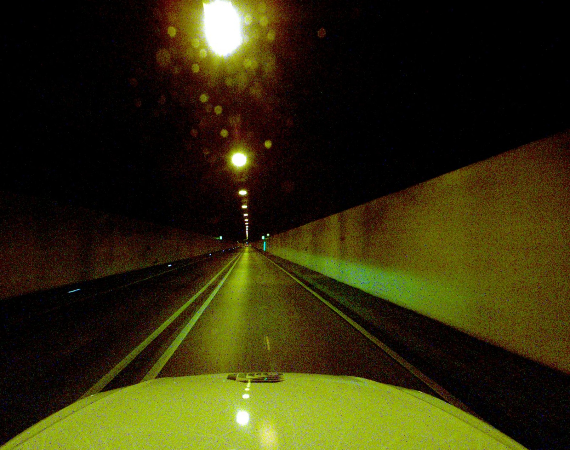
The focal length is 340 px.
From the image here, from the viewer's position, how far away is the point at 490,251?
518cm

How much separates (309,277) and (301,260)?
8.51 m

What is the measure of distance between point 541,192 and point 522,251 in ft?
2.38

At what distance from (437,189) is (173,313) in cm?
585

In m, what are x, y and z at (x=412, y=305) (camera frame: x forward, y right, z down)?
(7.52, 2.66, 1.70)

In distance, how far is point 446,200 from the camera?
20.9 ft

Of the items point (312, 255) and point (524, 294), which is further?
point (312, 255)

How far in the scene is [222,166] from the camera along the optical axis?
48.4 ft

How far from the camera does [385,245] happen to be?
895 centimetres

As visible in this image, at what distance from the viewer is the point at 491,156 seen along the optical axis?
5.21 meters

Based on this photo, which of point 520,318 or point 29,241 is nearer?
point 520,318

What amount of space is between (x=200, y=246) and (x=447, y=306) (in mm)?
39415

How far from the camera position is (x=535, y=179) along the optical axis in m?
4.48

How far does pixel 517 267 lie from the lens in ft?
15.3

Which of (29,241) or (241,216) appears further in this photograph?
(241,216)

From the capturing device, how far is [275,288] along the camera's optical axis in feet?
38.7

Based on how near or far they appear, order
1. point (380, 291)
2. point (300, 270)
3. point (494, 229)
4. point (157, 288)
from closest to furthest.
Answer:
point (494, 229) → point (380, 291) → point (157, 288) → point (300, 270)

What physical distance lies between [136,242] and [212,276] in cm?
502

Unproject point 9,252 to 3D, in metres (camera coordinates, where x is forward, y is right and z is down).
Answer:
(8.01, -7.00, 0.67)

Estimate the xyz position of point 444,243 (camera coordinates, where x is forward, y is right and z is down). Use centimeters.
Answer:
(633, 275, 33)

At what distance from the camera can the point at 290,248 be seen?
94.8ft

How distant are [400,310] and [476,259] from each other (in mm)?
2211

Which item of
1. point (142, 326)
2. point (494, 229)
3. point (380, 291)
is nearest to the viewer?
point (494, 229)
